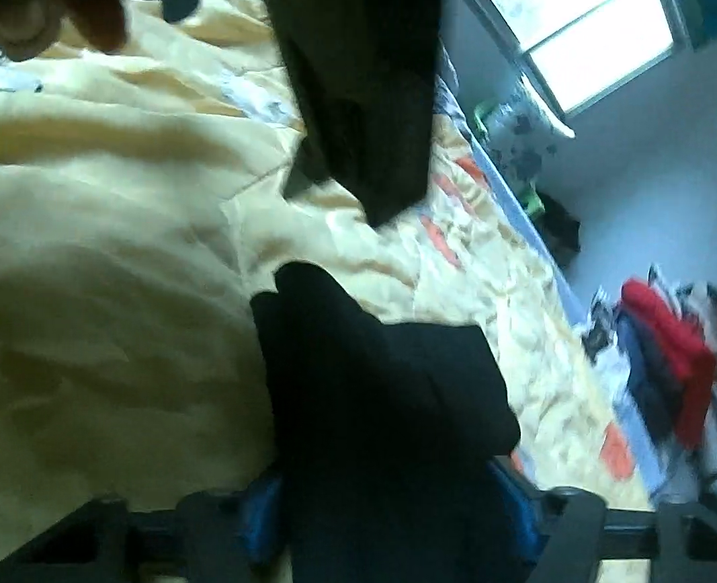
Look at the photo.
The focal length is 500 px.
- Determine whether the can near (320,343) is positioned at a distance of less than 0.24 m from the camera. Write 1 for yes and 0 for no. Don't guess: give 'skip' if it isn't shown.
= skip
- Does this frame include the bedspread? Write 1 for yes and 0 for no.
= 1
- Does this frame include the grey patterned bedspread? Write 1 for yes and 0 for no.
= 0
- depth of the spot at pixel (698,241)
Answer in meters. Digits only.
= 2.281
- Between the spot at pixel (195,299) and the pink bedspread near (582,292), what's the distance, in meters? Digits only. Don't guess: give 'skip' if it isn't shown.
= skip
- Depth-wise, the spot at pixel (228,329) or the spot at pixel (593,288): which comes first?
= spot at pixel (228,329)
